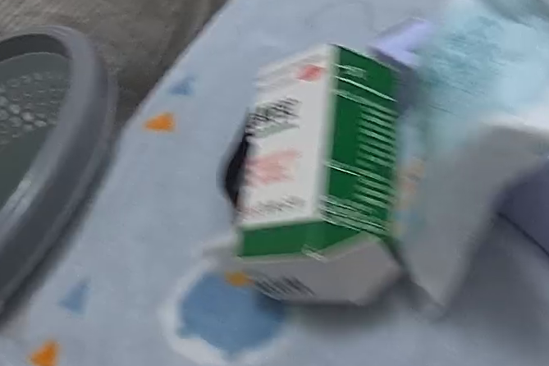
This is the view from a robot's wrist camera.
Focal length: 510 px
Tip to tip, the green-and-white carton at (x=322, y=164) measures about 9.1 cm.
The real width of the green-and-white carton at (x=322, y=164) is roughly 5.3 cm.
Judging by eye, the green-and-white carton at (x=322, y=164) is 15.7 cm from the camera.
